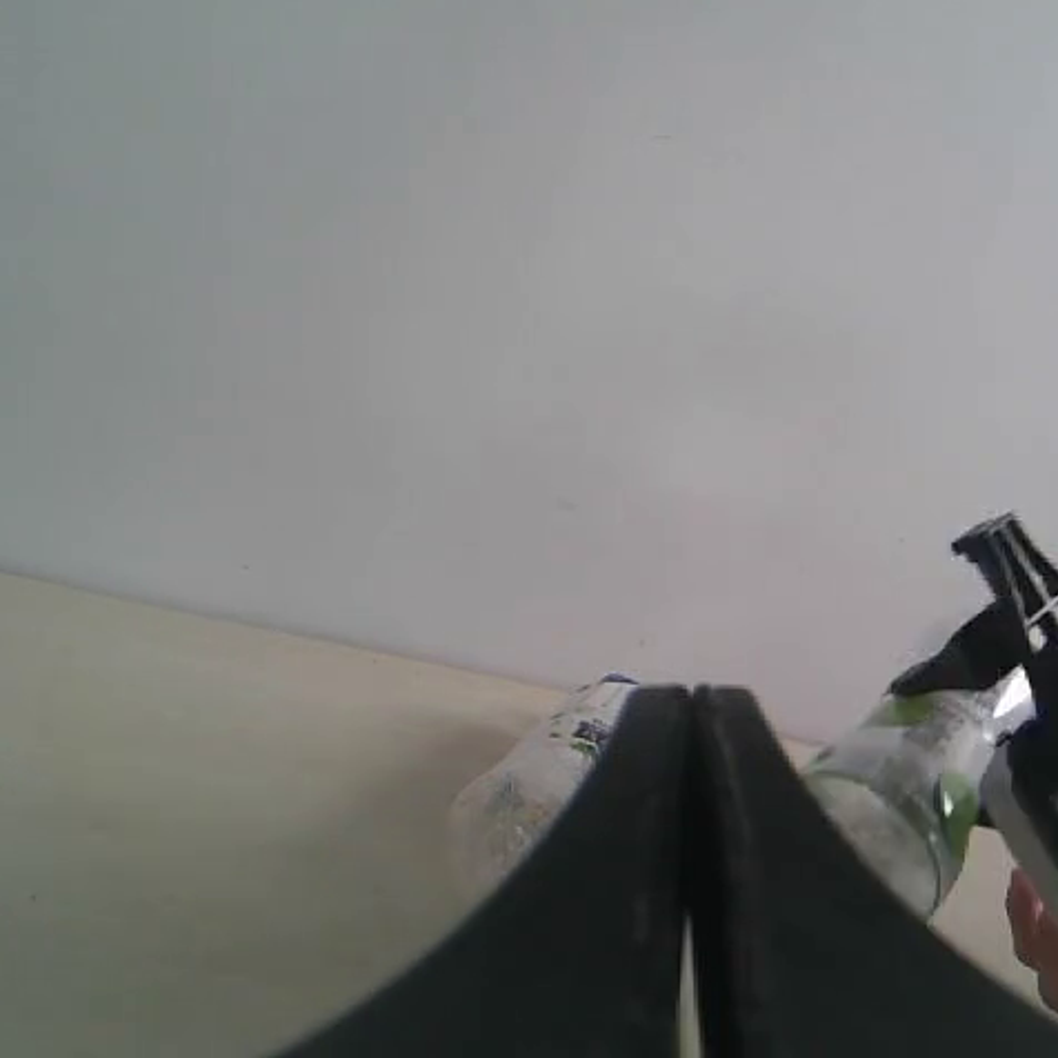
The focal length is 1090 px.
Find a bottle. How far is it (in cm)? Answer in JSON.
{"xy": [503, 812], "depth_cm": 48.8}
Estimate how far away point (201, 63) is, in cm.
58.0
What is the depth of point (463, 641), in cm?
71.1
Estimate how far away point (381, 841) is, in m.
0.52
